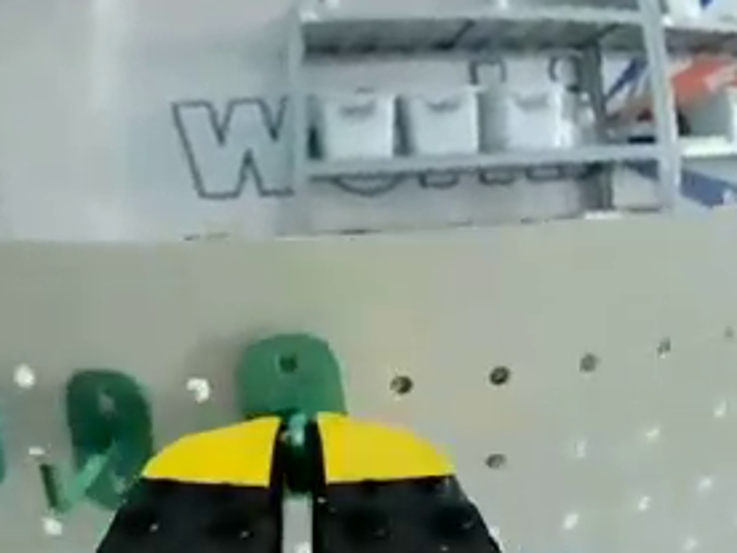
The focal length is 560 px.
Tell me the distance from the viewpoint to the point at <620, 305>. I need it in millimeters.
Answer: 147 mm.
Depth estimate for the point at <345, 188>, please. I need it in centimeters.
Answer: 259.6 cm, roughly.
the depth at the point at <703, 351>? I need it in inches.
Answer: It's about 6.0 in away.
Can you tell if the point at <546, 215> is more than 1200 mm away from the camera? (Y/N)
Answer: Y
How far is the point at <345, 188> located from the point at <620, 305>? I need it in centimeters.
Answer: It comes to 249.0 cm.
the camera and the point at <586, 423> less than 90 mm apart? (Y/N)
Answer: N
